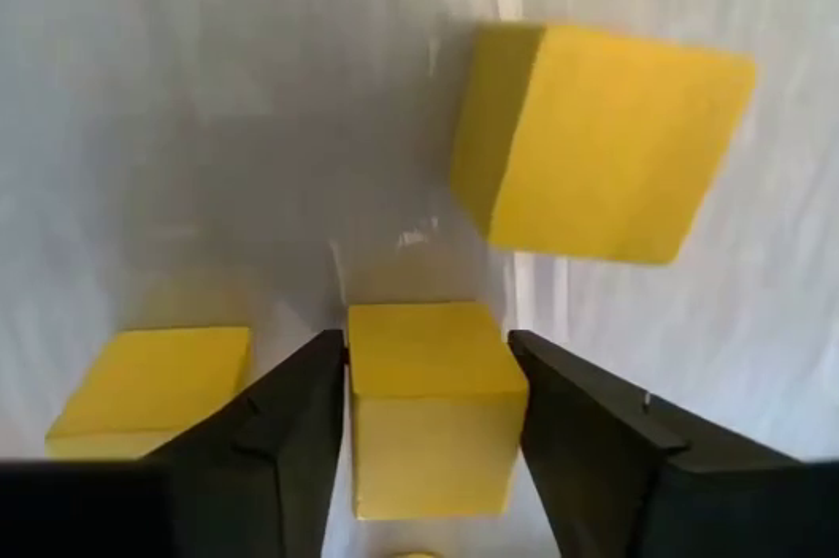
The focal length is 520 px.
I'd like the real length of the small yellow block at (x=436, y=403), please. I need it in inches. 1.6
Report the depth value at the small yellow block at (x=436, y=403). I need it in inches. 3.4
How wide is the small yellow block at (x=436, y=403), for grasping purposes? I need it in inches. 1.2
